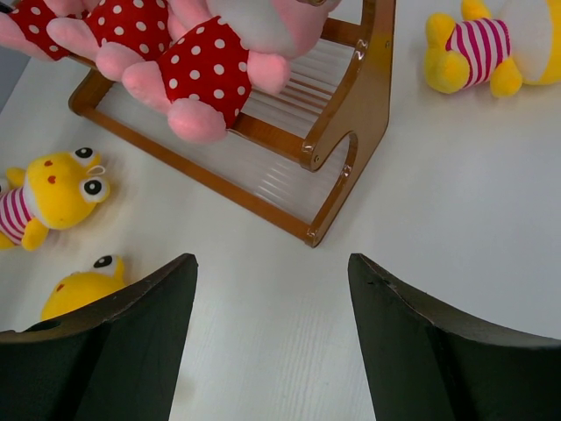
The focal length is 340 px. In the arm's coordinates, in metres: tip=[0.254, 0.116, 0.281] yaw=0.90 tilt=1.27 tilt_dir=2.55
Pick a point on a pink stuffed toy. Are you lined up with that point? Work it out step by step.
Pink stuffed toy: at (242, 44)
Spot straight below the gripper: (335, 317)
Gap right in the image: about -0.041 m
Gap up in the image: about 0.191 m
Image right, in the arm's axes = (cos(yaw), sin(yaw)) = (cos(0.90), sin(0.90)) = (0.622, 0.783)
Image up, in the arm's axes = (-sin(yaw), cos(yaw)) = (-0.783, 0.622)
Move = gap right * image right + gap up * image up = -0.041 * (0.622, 0.783) + 0.191 * (-0.783, 0.622) = (-0.175, 0.087) m
New position = tip + move = (0.254, 0.116) + (-0.175, 0.087) = (0.079, 0.203) m
Distance to move = sqrt((-0.175)^2 + 0.087^2) = 0.195 m
Lined up (within 0.02 m)? 0.195 >= 0.02, so no
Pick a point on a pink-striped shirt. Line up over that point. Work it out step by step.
Pink-striped shirt: at (482, 39)
Spot straight below the gripper: (335, 317)
Gap right in the image: about 0.189 m
Gap up in the image: about 0.286 m
Image right, in the arm's axes = (cos(yaw), sin(yaw)) = (cos(0.90), sin(0.90)) = (0.622, 0.783)
Image up, in the arm's axes = (-sin(yaw), cos(yaw)) = (-0.783, 0.622)
Move = gap right * image right + gap up * image up = 0.189 * (0.622, 0.783) + 0.286 * (-0.783, 0.622) = (-0.106, 0.326) m
New position = tip + move = (0.254, 0.116) + (-0.106, 0.326) = (0.148, 0.442) m
Distance to move = sqrt((-0.106)^2 + 0.326^2) = 0.343 m
Lined up to begin with (within 0.02 m)? 0.343 >= 0.02, so no
